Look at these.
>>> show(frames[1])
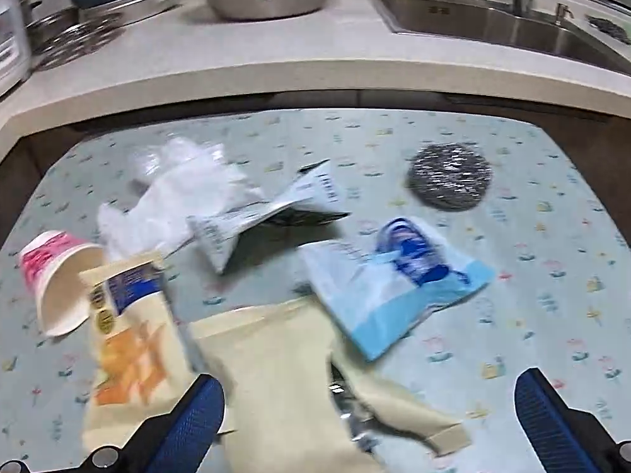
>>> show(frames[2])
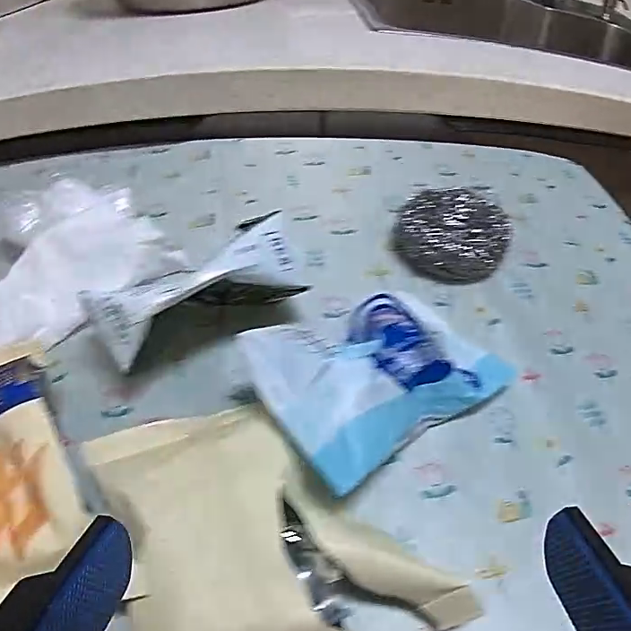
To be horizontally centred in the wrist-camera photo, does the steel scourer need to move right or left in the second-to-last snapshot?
left
